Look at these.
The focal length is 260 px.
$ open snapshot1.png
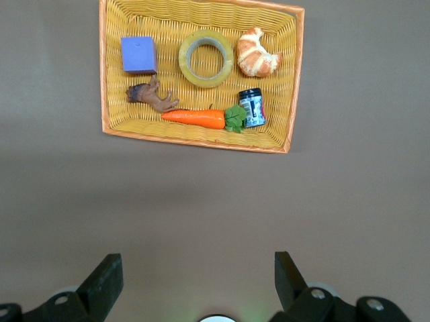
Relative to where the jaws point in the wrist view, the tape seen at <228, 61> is 8.7 inches up.
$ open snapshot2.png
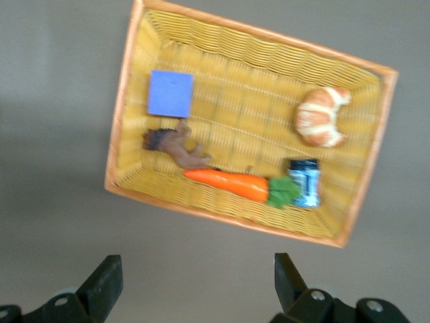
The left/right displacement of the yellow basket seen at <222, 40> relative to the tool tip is 0.8 inches right.
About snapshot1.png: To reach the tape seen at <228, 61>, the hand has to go right.
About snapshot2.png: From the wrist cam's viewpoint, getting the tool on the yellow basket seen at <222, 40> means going up.
